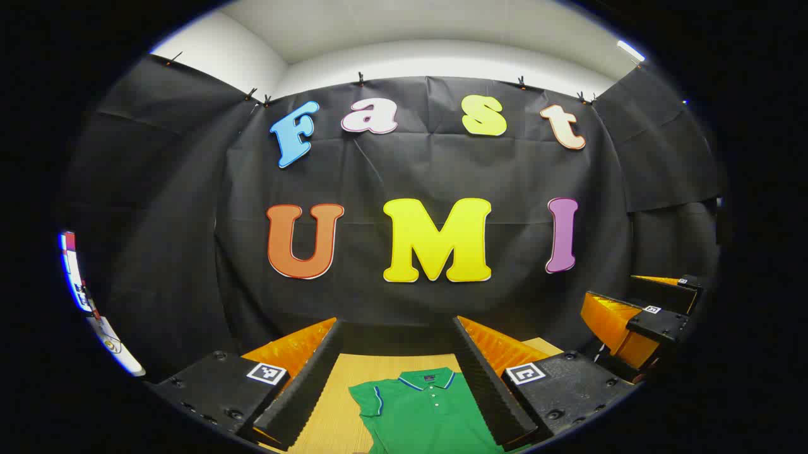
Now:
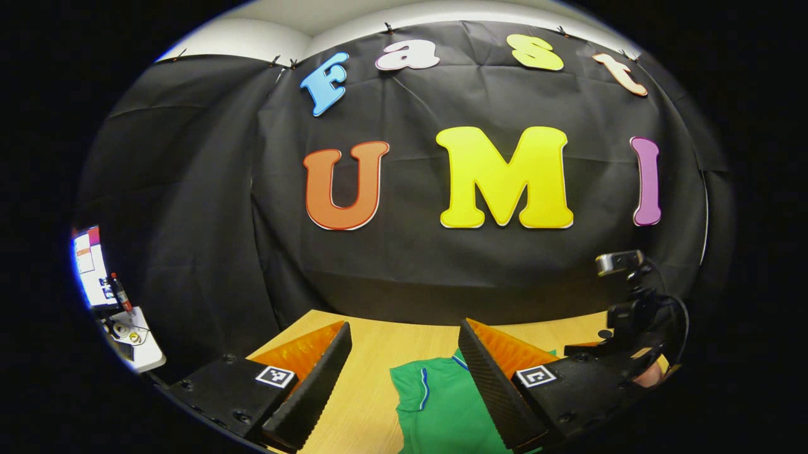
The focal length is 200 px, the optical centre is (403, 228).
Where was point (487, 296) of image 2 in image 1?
[421, 333]
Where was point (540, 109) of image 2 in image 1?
[473, 178]
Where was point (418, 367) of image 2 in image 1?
[371, 386]
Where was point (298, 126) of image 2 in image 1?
[264, 174]
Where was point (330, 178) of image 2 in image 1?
[291, 232]
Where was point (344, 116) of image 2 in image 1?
[307, 172]
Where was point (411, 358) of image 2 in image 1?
[365, 379]
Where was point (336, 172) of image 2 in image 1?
[296, 227]
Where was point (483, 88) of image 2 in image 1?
[428, 159]
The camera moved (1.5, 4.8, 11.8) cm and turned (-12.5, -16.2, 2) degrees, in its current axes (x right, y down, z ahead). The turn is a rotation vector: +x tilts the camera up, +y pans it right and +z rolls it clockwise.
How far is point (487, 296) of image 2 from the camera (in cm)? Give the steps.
Match in image 1: (421, 333)
Lens distortion: too large to triangulate
Depth ≈ 43.6 cm
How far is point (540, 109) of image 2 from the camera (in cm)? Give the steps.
Match in image 1: (473, 178)
Lens distortion: too large to triangulate
Depth ≈ 34.2 cm
